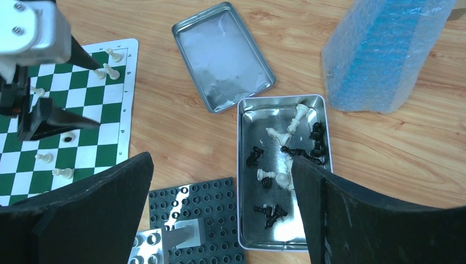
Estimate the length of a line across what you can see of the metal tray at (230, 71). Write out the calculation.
Actual size ≈ 12.2 cm
Edges: (189, 72), (253, 40)
Size in the image = sqrt((253 - 189)^2 + (72 - 40)^2) = 72 px
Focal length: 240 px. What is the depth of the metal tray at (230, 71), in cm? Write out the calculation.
Distance from the camera = focal length * actual size / size in the image = 240 * 12.2 / 72 = 40.7 cm
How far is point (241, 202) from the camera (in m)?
0.322
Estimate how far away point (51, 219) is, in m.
0.065
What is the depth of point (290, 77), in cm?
37.6
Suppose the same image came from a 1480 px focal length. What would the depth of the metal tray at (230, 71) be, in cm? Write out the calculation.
Distance from the camera = focal length * actual size / size in the image = 1480 * 12.2 / 72 = 250.8 cm
